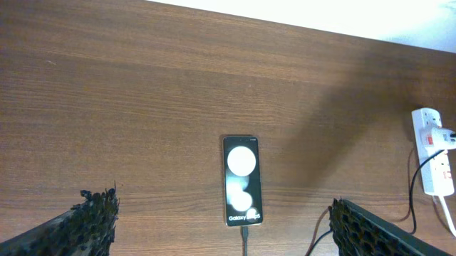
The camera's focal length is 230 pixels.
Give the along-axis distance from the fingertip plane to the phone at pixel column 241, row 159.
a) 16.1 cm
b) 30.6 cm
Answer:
b) 30.6 cm
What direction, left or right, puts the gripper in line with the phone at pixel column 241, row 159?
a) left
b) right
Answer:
b) right
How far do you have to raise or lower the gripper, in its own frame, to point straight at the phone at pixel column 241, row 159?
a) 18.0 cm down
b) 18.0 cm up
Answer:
a) 18.0 cm down
